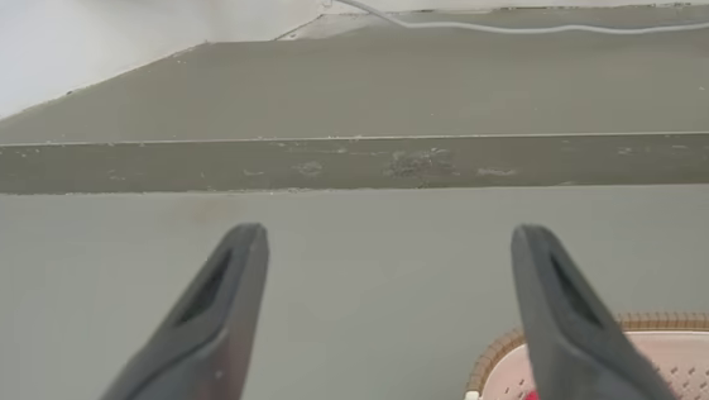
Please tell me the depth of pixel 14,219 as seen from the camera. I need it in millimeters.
Pixel 14,219 sits about 748 millimeters away.
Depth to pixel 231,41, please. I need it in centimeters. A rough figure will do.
About 90 centimeters.
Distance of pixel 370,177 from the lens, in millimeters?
Looks like 730 millimeters.
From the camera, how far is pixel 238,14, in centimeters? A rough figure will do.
The depth is 90 centimeters.
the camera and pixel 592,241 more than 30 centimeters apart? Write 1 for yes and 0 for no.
1
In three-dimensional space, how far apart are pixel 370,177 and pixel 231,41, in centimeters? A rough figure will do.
roughly 33 centimeters
